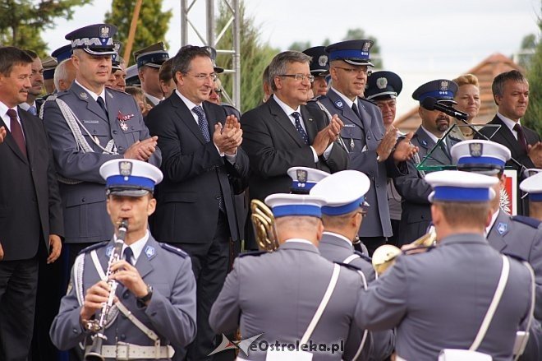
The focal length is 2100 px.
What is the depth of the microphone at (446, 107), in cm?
1590.6
